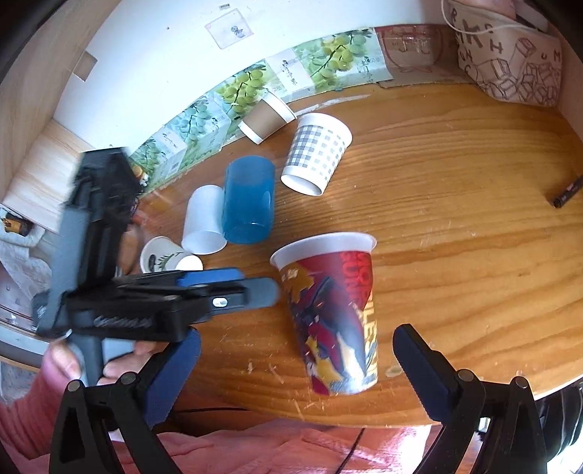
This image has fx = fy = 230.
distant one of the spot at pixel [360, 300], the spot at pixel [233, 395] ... The spot at pixel [233, 395]
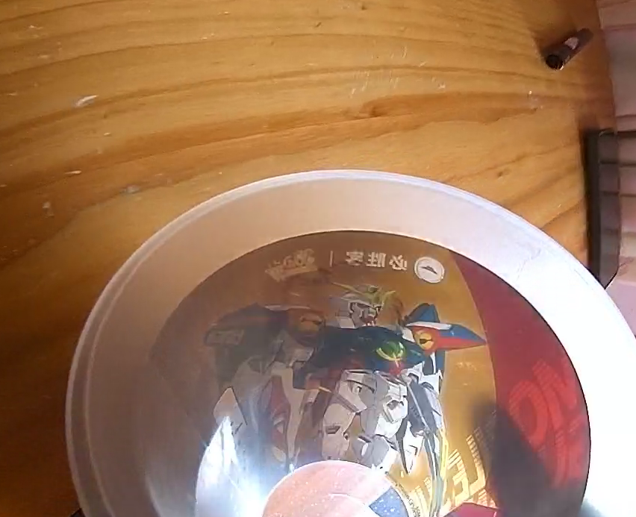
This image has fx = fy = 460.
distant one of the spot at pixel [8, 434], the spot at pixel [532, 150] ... The spot at pixel [532, 150]
